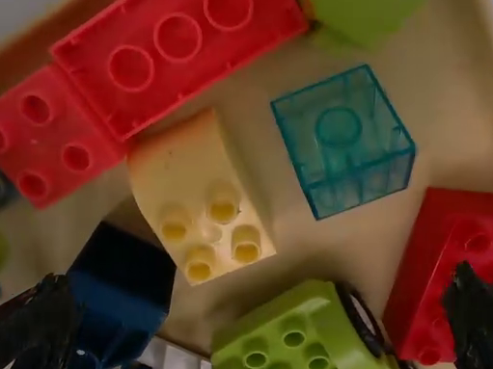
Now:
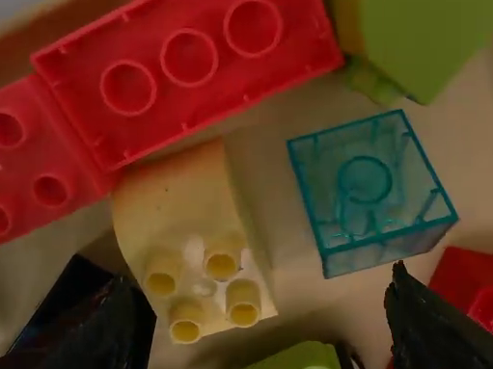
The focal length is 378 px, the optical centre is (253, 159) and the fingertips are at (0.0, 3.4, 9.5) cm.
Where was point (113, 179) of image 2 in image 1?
[126, 147]
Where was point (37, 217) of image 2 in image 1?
[68, 181]
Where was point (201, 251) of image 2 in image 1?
[205, 202]
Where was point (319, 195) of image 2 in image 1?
[301, 144]
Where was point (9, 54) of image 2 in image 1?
[31, 50]
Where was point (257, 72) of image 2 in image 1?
[235, 43]
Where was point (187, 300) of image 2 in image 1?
[198, 245]
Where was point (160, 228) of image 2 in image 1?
[169, 186]
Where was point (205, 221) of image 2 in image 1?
[206, 176]
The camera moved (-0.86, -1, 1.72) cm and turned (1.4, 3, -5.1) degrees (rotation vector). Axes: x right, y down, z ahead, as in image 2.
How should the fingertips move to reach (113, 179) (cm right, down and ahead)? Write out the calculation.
Match in image 1: (126, 147)
Lens distortion: small
Corrected for the turn = (126, 147) rotated by (-1.4, -3, 5.1) degrees = (105, 144)
Disparity in y = 144 - 179 = -35 px
Pixels from centre = 144 - 159 = -15 px
Depth = (focal length * move down - pixels from centre * move ahead) / disparity = (378 * (-1) - (-15) * 1.72) / (-35) = (-378 - (-25.8)) / (-35) = -352.2 / (-35) = 10.1 cm
Right of the camera = (x - centre x) * depth / focal length = (113 - 253) * 10.1 / 378 = -3.7 cm
Down from the camera = (y - centre y) * depth / focal length = (179 - 159) * 10.1 / 378 = 0.5 cm
Offset = (right, down, depth) - fingertips = (-3.7, 0.5, 10.1) - (0.0, 3.4, 9.5) = (-3.7, -2.9, 0.6) cm
Between the fingers? no
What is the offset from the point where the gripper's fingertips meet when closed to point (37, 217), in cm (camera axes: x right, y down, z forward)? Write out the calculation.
Match in image 1: (68, 181)
Lens distortion: small
Corrected for the turn = (68, 181) rotated by (-1.4, -3, 5.1) degrees = (41, 173)
Disparity in y = 173 - 217 = -44 px
Pixels from centre = 173 - 159 = 14 px
Depth = (focal length * move down - pixels from centre * move ahead) / disparity = (378 * (-1) - 14 * 1.72) / (-44) = (-378 - 24.08) / (-44) = -402.08 / (-44) = 9.1 cm
Right of the camera = (x - centre x) * depth / focal length = (37 - 253) * 9.1 / 378 = -5.2 cm
Down from the camera = (y - centre y) * depth / focal length = (217 - 159) * 9.1 / 378 = 1.4 cm
Offset = (right, down, depth) - fingertips = (-5.2, 1.4, 9.1) - (0.0, 3.4, 9.5) = (-5.2, -2.0, -0.4) cm
Between the fingers? no
